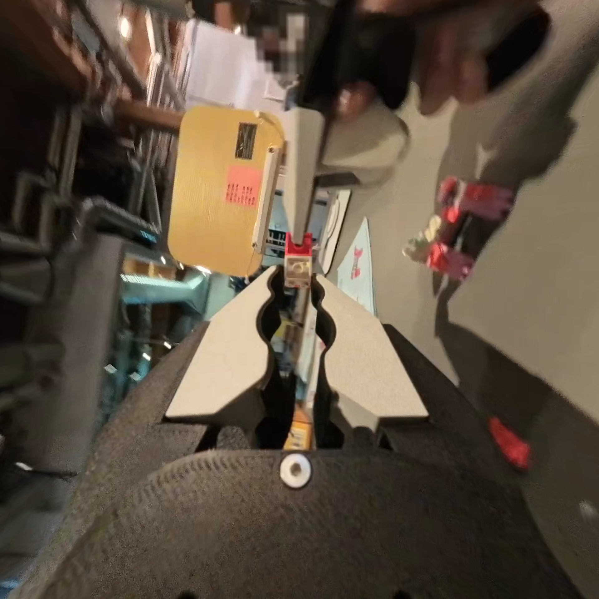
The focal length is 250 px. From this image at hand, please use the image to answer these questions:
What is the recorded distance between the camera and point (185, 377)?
0.07 meters

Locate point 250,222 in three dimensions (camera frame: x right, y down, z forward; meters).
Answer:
(-0.107, -0.168, 0.549)

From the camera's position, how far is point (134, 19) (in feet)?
11.73

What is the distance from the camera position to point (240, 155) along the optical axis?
534mm

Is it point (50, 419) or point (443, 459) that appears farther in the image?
point (50, 419)

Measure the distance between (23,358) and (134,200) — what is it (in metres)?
2.09

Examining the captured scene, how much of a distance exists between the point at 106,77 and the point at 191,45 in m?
2.96

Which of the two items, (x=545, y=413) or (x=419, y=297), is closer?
(x=545, y=413)

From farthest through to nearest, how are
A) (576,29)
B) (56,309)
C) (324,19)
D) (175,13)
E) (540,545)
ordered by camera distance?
(56,309)
(175,13)
(576,29)
(324,19)
(540,545)

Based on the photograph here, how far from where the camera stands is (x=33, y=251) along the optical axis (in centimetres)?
213.7

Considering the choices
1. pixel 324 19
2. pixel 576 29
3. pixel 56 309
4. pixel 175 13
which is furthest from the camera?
pixel 56 309

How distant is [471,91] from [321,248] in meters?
0.49

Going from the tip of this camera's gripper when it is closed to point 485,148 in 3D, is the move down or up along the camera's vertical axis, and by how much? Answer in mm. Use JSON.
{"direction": "up", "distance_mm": 85}

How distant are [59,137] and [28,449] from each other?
3.12 metres

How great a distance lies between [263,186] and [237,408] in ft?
1.69

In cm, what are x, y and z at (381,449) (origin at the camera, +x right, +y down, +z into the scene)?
(2.1, 3.8, 6.3)

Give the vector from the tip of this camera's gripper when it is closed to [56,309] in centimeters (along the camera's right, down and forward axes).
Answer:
(-249.9, 11.6, 242.7)

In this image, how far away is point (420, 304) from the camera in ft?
0.67

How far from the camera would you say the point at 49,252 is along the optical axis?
2.35 metres

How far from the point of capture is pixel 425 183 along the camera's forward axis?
0.23 metres

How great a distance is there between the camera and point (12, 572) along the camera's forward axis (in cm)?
232.3

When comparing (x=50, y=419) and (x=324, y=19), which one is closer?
(x=324, y=19)

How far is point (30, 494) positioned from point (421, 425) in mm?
3897

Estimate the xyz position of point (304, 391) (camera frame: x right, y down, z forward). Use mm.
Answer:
(12, 205, 562)

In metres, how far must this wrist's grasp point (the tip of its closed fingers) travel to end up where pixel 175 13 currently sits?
0.96

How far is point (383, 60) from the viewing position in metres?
0.11

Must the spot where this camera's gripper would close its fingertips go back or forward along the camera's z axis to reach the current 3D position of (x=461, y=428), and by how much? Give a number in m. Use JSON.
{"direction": "back", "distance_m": 0.090}
